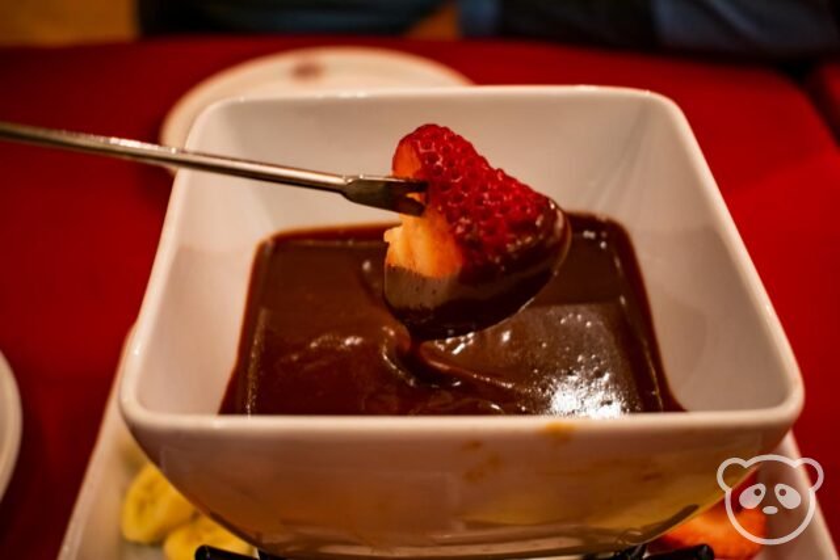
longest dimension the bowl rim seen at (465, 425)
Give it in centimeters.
12.1 centimeters.

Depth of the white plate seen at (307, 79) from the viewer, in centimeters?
51.0 centimeters.

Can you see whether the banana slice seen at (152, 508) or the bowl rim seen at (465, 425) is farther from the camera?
The banana slice.

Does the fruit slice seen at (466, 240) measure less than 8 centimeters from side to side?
Yes.

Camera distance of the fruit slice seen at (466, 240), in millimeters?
265 millimeters.

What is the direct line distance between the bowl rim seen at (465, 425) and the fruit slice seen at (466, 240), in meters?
0.044 meters.

